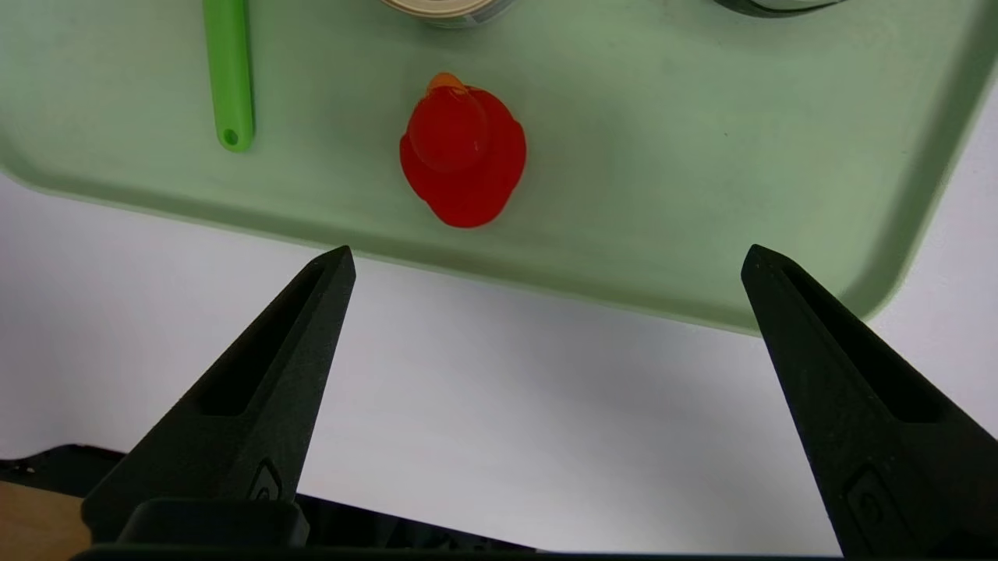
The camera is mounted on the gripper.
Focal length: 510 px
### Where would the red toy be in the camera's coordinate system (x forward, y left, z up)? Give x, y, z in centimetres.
(16.0, 1.3, 4.3)

